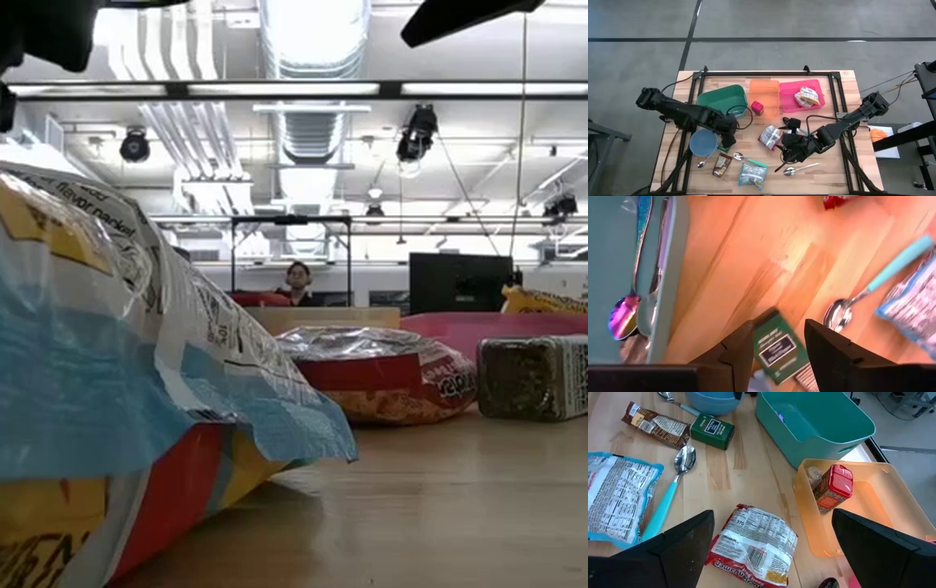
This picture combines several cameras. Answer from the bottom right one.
Is the red noodle packet near 753,544 to the gripper's left or to its right?
Relative to my fingers, the red noodle packet near 753,544 is on my left.
Is the gripper going to be short of the red noodle packet near 753,544 even after moving 6cm in the direction it points? Reply YES or NO.
YES
To point my fingers straight at the red noodle packet near 753,544, up or down in my image?
Per the wrist feed, pointing the jaws at the red noodle packet near 753,544 needs a move down.
